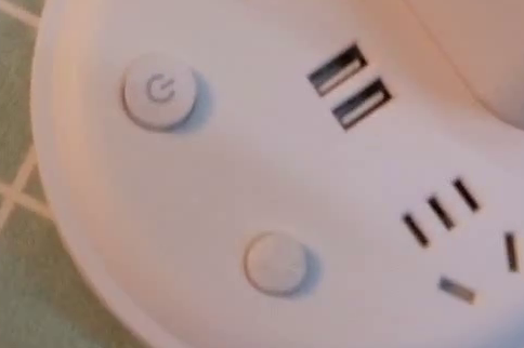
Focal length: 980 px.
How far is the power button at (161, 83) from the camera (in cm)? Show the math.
True size ≈ 1.5 cm
Opposite edges: (147, 128), (171, 57)
Apparent size = √((171 − 147)² + (128 − 57)²) = 75 px
Depth = focal length × true size / apparent size = 980 × 1.5 / 75 = 19.6 cm
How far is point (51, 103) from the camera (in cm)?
20.6
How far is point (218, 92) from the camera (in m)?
0.202
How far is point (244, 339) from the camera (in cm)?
19.7
